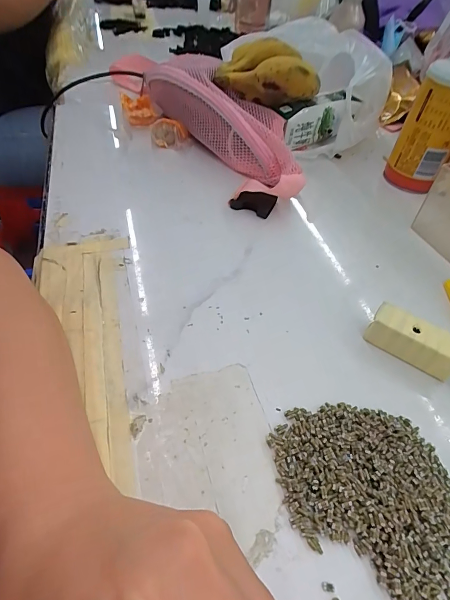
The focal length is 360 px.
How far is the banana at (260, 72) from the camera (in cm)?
43.3
